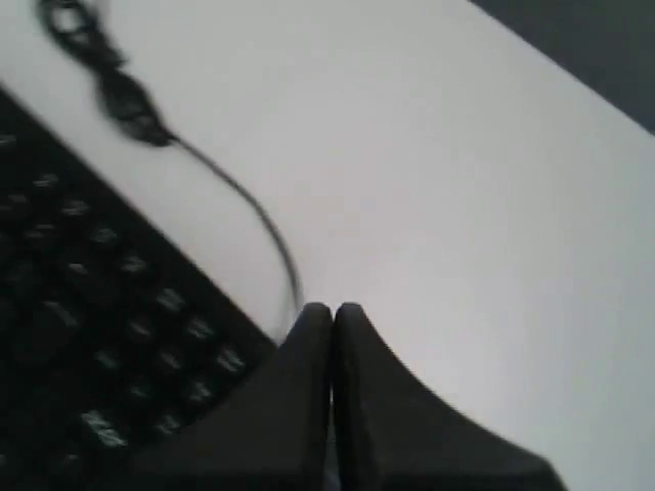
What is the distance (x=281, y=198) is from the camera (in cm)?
27.2

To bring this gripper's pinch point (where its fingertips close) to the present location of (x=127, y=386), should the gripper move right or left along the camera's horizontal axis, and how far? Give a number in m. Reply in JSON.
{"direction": "left", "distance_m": 0.090}

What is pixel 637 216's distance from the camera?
0.311 m

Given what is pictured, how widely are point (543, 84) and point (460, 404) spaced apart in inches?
8.34

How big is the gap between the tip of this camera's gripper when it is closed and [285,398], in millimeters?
48

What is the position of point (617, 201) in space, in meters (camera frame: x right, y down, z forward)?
(0.178, -0.014, 0.312)

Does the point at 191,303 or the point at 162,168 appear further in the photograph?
the point at 162,168

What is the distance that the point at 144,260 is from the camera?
0.806 feet

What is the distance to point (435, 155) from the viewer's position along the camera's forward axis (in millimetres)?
298

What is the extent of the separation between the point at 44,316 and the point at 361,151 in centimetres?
18.0

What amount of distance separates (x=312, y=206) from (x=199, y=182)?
6.1 cm

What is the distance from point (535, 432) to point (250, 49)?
0.260 metres

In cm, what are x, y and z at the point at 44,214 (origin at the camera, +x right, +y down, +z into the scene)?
(-13.6, -0.5, 24.5)

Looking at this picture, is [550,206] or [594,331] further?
[550,206]

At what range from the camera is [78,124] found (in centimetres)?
28.7

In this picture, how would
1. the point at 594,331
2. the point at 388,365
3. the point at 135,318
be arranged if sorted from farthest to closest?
1. the point at 594,331
2. the point at 135,318
3. the point at 388,365

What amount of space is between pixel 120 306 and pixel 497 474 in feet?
0.710

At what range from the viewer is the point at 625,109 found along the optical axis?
0.371 meters

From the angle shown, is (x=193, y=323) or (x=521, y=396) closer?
(x=193, y=323)

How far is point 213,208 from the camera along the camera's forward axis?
264mm

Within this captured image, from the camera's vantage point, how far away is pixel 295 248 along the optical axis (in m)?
0.267

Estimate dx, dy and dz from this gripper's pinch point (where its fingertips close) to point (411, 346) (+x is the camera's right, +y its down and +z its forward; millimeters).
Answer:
(42, 29, 140)

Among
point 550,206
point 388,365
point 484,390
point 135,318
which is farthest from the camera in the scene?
point 550,206

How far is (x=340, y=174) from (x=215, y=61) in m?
0.096

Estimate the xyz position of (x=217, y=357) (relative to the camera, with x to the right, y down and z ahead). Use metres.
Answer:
(-0.051, 0.062, 0.234)

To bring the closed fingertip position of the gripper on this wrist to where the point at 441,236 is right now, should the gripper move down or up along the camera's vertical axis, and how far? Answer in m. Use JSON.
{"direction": "up", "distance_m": 0.027}

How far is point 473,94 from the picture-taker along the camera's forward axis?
12.49 inches
